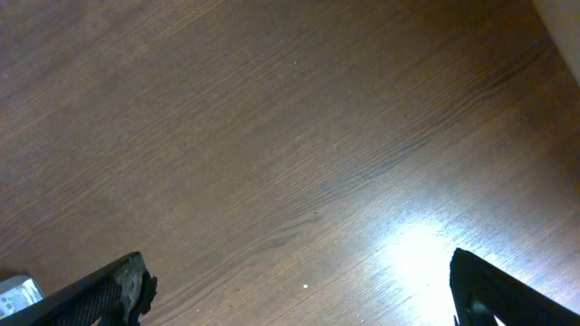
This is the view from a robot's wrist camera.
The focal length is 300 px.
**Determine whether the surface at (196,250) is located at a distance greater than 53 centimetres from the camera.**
no

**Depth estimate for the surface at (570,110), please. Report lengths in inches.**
around 14.6 inches

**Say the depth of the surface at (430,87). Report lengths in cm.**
around 35.9 centimetres

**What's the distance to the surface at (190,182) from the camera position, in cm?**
around 34.1 centimetres

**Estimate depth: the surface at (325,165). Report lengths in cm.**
around 35.3 centimetres

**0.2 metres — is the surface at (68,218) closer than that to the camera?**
no

